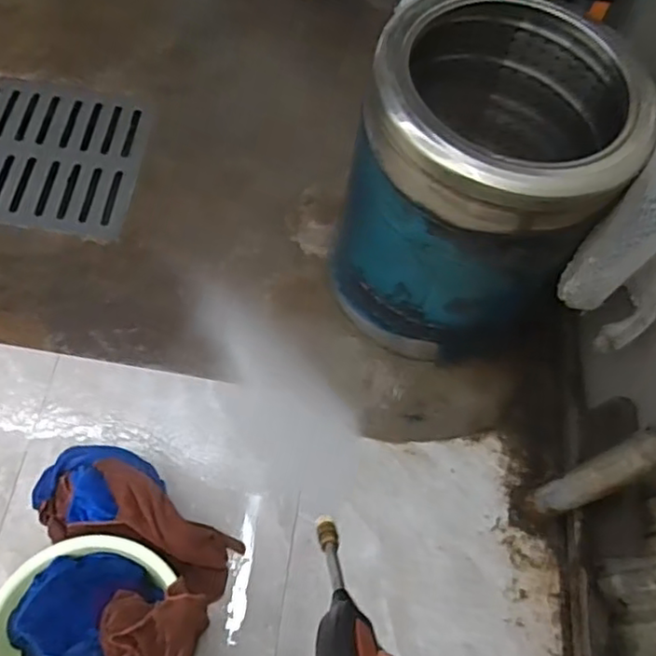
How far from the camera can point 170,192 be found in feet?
5.588

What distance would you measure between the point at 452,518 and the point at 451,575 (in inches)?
4.76

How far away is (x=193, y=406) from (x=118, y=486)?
0.251 metres

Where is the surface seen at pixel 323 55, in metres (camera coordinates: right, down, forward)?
(-0.013, -0.827, 1.959)

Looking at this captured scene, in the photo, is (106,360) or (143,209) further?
(143,209)

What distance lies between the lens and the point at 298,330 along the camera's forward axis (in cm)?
150.4

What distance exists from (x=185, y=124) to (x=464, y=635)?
148.8cm

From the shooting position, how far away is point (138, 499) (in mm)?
1214

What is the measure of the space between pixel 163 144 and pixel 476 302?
3.295ft

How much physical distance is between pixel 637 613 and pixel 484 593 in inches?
11.60

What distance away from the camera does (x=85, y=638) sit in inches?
42.98

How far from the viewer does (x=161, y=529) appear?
120.7 cm

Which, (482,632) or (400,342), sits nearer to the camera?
(482,632)

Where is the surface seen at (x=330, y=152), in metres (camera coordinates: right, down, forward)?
(0.006, -0.480, 1.754)

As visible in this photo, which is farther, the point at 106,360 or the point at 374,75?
the point at 106,360

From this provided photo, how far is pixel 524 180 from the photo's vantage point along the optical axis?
1016 mm

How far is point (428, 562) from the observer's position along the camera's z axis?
133.8 cm

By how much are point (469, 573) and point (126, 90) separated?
62.40 inches

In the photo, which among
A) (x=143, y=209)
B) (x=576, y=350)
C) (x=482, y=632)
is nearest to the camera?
(x=482, y=632)

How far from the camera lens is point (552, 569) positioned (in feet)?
4.455

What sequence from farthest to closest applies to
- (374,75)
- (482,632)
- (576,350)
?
(576,350) → (482,632) → (374,75)

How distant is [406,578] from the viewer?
1.331 meters

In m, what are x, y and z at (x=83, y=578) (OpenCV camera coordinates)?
(-0.446, 0.457, 1.130)
